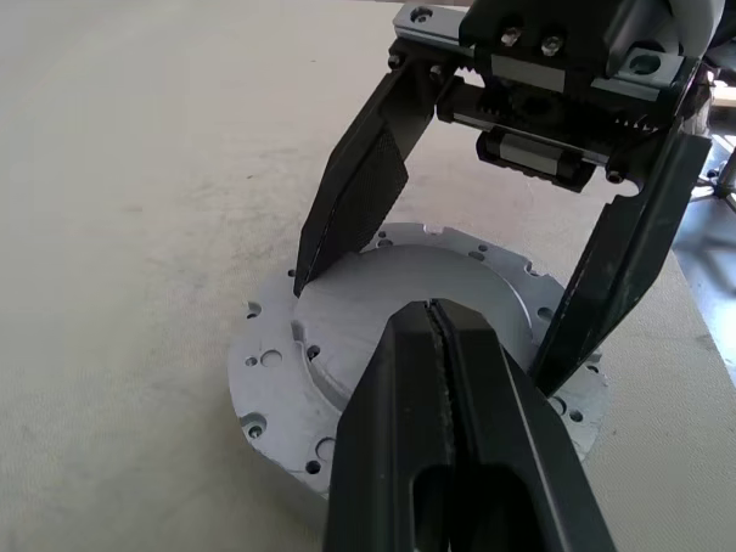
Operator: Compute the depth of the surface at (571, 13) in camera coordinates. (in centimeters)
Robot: The surface at (571, 13) sits about 10.2 cm away.
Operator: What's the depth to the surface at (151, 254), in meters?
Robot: Roughly 0.198 m.
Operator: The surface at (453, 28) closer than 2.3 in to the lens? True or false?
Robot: False
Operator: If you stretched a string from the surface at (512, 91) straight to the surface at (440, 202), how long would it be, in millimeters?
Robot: They're about 91 mm apart.
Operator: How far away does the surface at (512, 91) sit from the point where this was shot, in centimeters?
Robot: I'd say 13.4 cm.
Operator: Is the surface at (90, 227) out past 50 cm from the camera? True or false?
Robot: False
